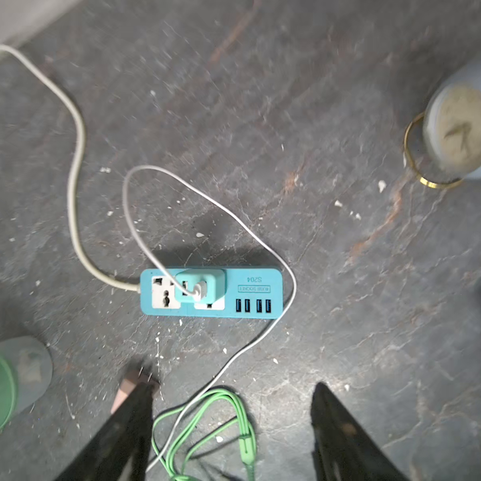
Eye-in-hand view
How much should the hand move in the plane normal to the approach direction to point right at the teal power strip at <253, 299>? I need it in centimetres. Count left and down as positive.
[-1.7, 8.8]
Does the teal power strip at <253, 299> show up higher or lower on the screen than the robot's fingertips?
higher
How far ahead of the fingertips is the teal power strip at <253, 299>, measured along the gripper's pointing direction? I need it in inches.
6.4
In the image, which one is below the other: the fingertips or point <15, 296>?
the fingertips
